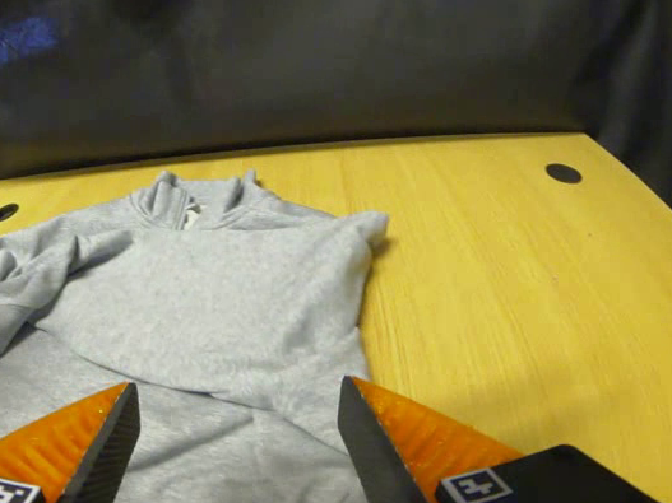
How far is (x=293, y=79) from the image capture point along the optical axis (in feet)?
1.740

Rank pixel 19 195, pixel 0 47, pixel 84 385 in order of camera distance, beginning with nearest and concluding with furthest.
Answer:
pixel 84 385 < pixel 0 47 < pixel 19 195

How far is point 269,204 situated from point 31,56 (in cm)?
45.0

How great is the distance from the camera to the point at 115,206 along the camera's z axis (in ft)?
1.497

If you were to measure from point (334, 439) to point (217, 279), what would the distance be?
20.2cm

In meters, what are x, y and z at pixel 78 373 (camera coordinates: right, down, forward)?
(-0.202, 0.121, 0.273)

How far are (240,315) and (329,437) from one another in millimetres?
138

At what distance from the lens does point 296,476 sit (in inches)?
8.68

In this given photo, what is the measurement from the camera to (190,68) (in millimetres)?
493

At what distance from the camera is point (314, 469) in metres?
0.225

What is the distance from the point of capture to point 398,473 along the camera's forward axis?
9.5 cm

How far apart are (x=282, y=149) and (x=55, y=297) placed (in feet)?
1.349

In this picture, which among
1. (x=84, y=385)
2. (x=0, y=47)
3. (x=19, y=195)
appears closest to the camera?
(x=84, y=385)

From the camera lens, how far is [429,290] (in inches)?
14.60

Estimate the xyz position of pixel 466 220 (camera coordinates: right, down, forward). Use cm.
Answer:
(15.2, -3.7, 45.5)

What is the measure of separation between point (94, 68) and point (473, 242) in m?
0.569

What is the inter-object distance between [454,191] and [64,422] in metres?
0.491

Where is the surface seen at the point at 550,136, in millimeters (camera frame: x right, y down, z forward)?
(396, -214, 635)

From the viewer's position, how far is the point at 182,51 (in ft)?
1.555

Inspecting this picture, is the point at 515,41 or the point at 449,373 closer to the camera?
the point at 449,373

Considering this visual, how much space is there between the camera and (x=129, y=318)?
32.9 cm

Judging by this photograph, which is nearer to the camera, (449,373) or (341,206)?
(449,373)

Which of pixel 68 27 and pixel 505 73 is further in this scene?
pixel 505 73
